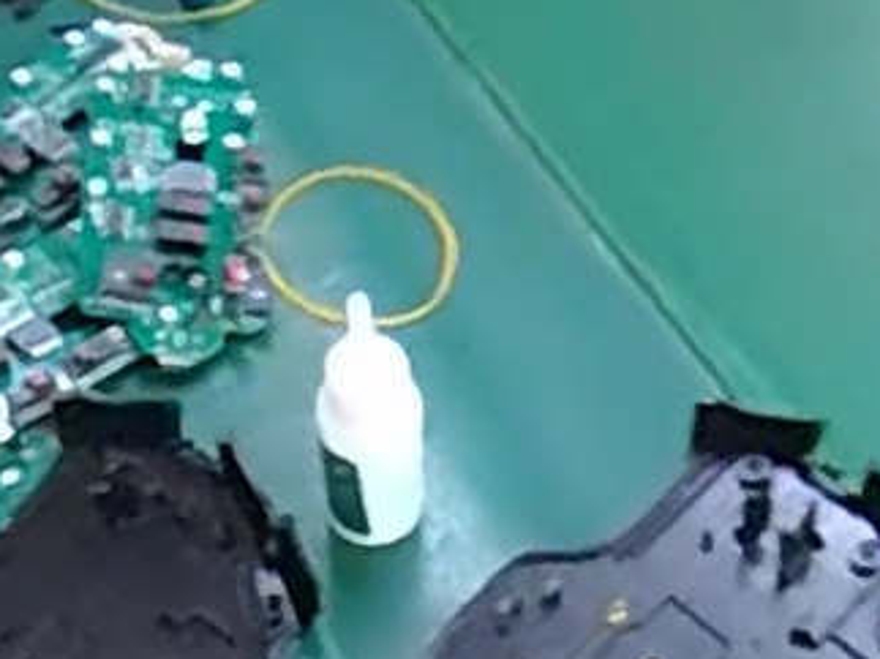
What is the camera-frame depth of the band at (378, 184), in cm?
45.4
